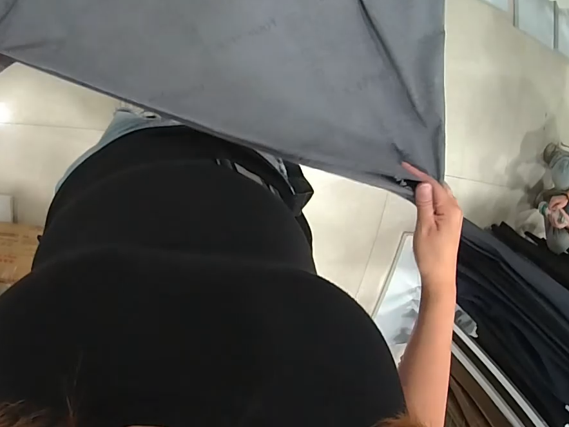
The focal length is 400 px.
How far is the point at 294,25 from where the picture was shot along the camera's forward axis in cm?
39.6

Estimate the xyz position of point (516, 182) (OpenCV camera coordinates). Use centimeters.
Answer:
(125.5, -12.9, 182.0)

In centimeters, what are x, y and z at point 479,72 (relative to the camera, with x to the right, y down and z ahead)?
(100.2, -62.2, 167.3)

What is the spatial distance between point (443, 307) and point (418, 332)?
0.036 m

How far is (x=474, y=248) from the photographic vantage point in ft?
4.587

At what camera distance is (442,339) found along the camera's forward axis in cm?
38.2

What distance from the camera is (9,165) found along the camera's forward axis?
42.86 inches

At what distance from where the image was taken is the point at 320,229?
55.80 inches

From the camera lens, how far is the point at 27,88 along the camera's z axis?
1.036 m

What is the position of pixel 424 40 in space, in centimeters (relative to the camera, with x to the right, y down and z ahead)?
(18.1, -19.4, 42.3)

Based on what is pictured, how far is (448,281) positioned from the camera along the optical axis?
1.278 ft

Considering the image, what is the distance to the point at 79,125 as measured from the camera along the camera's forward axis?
1094 millimetres

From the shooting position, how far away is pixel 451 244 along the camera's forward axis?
0.390m

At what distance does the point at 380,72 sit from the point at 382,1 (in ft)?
0.268
